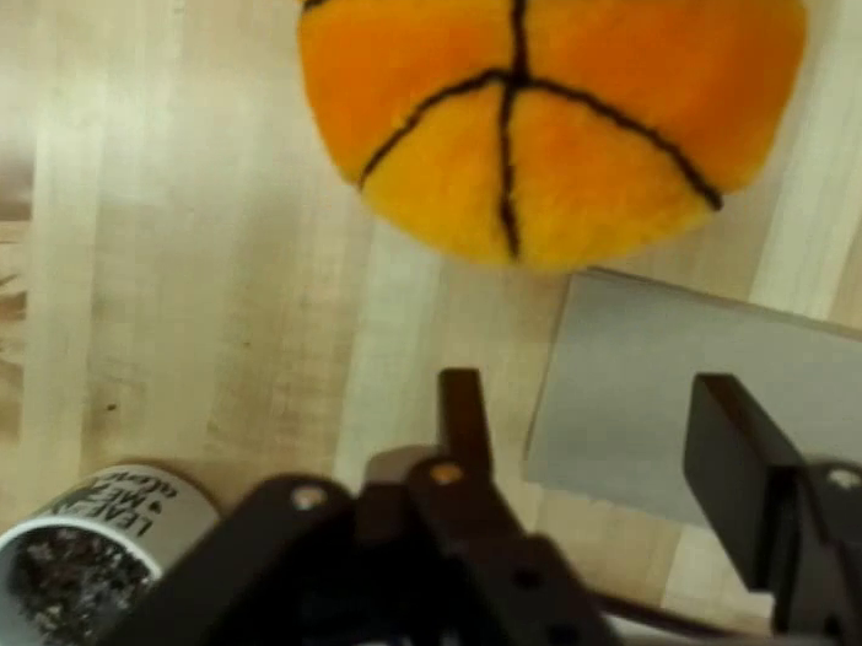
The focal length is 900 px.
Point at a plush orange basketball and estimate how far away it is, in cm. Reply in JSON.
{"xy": [553, 33], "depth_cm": 19.8}
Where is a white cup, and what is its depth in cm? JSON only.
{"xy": [132, 502], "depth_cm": 32.7}
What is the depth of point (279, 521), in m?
0.111
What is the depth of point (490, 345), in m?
0.324
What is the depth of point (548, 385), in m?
0.320
